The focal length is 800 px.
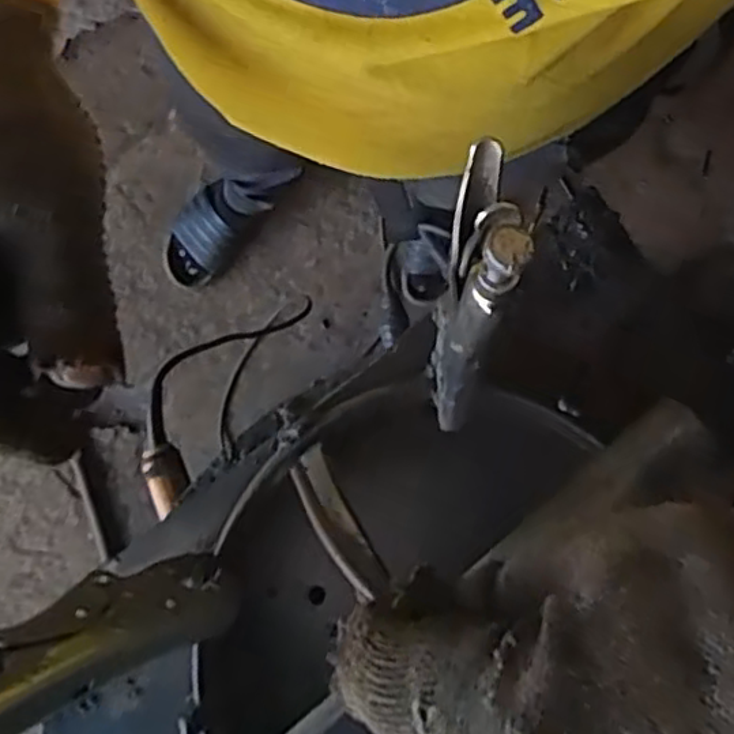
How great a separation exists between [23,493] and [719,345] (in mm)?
1045

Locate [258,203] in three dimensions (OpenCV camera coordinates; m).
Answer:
(-0.154, -0.240, 1.133)

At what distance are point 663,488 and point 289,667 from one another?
0.19m

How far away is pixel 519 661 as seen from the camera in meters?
0.19

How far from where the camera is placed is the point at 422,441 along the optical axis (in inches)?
16.30

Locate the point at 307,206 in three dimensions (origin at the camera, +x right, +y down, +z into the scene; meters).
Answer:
(-0.093, -0.260, 1.245)

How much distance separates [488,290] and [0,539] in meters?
1.18

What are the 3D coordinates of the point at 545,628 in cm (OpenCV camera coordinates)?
(3.9, 5.3, 18.9)

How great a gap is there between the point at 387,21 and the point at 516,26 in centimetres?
4.0

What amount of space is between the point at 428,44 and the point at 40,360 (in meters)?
0.15

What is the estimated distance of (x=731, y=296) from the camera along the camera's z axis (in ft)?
3.98

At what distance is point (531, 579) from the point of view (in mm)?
217

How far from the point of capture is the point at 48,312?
0.812 feet

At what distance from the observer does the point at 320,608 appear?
0.41 meters

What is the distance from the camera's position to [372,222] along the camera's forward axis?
48.55 inches

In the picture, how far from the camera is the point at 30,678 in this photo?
28.2cm

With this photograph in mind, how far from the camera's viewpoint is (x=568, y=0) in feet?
0.70

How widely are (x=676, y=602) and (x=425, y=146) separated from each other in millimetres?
182
